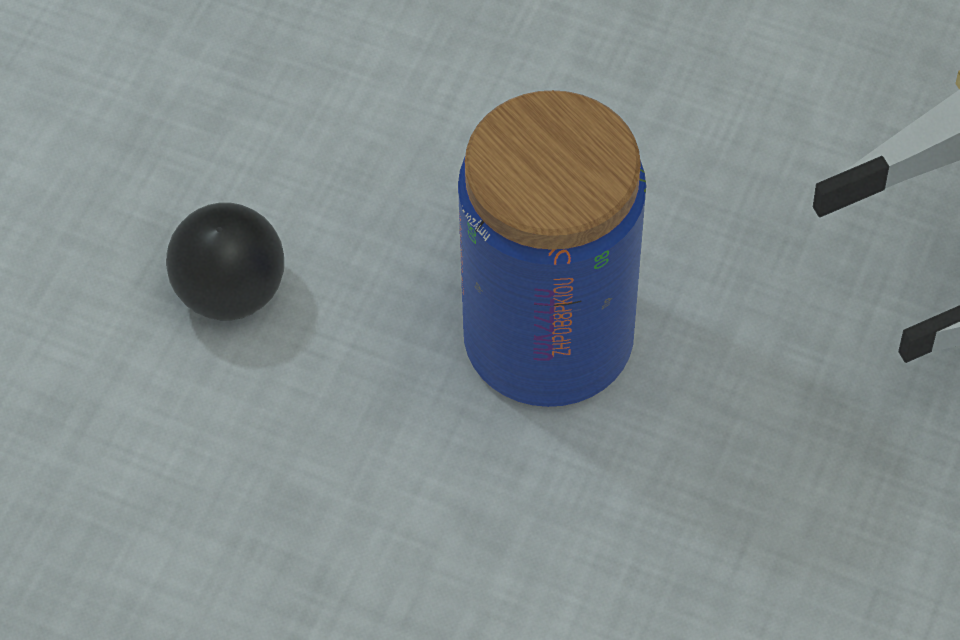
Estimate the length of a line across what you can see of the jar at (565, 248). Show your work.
Physical size ~ 8.0 cm
Endpoints: (460, 248), (640, 248)
Size in the image = 640 - 460 = 180 px
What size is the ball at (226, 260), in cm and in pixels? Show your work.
Physical size ~ 5.6 cm
Endpoints: (184, 303), (266, 220)
Size in the image = sqrt((266 - 184)**2 + (303 - 220)**2) = 117 px
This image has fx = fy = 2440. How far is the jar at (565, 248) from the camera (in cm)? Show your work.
Depth = focal length * physical size / size in the image = 2440 * 8.0 / 180 = 108.4 cm
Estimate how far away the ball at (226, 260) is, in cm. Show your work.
Depth = focal length * physical size / size in the image = 2440 * 5.6 / 117 = 116.8 cm
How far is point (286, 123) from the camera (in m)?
1.251
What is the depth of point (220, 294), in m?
1.152
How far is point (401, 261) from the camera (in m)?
1.207
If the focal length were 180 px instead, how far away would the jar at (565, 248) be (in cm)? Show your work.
Depth = focal length * physical size / size in the image = 180 * 8.0 / 180 = 8.0 cm
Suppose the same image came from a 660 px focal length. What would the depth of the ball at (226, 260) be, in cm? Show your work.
Depth = focal length * physical size / size in the image = 660 * 5.6 / 117 = 31.6 cm
